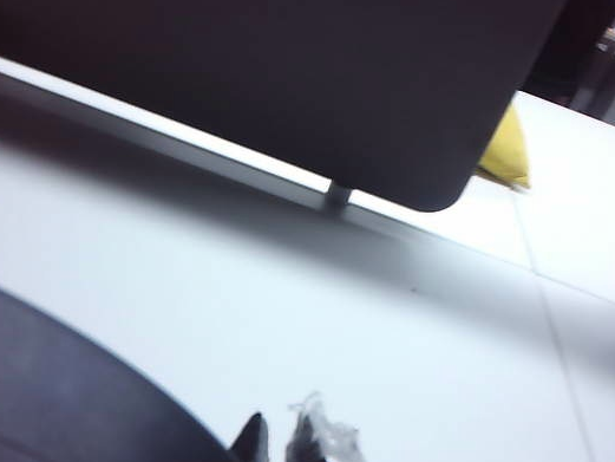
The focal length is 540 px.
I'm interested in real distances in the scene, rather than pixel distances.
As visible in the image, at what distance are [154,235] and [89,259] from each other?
0.050 metres

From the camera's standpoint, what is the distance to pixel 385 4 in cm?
38.7

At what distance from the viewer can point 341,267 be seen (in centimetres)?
42.6

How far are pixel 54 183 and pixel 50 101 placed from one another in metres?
0.138

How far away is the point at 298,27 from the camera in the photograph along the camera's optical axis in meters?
0.410

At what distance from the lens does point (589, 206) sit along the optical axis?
689 mm

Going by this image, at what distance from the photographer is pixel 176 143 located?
51.0cm

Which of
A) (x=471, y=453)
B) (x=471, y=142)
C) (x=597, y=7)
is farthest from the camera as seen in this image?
(x=597, y=7)

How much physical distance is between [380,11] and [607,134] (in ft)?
2.737

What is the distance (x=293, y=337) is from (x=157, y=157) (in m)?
0.225

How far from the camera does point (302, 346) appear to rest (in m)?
0.344

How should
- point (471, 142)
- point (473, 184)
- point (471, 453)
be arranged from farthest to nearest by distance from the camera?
point (473, 184) → point (471, 142) → point (471, 453)

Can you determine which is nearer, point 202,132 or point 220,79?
point 220,79

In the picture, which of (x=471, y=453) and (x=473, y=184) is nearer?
(x=471, y=453)

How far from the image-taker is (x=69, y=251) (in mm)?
356

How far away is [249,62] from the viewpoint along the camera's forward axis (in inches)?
17.10

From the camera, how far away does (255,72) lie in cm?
43.9

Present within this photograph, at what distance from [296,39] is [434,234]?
222mm

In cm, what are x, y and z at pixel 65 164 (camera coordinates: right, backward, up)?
(-19.1, -43.3, 5.2)

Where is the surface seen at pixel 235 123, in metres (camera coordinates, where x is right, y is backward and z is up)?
(-0.063, -0.470, 0.094)

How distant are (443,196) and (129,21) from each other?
11.80 inches

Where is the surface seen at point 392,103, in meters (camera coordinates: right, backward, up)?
(0.069, -0.427, 0.103)

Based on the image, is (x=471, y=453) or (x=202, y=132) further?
(x=202, y=132)
